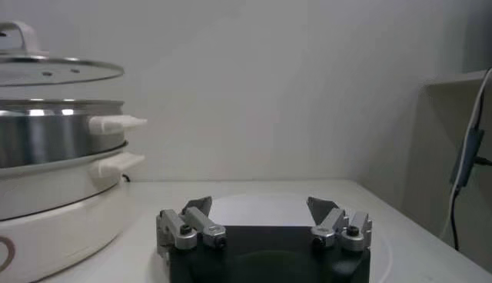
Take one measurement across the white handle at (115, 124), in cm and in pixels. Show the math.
Real span ≈ 7.6 cm
Opposite edges: (88, 124), (143, 124)
Apparent span = 143 − 88 = 55 px
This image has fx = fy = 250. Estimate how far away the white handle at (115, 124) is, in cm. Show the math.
Distance = focal length × real span / apparent span = 250 × 7.6 / 55 = 34.5 cm
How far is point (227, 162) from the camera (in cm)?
71.3
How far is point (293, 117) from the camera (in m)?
0.699
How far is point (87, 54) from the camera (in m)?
0.652
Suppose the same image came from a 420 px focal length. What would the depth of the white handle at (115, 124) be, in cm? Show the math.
Distance = focal length × real span / apparent span = 420 × 7.6 / 55 = 58.0 cm
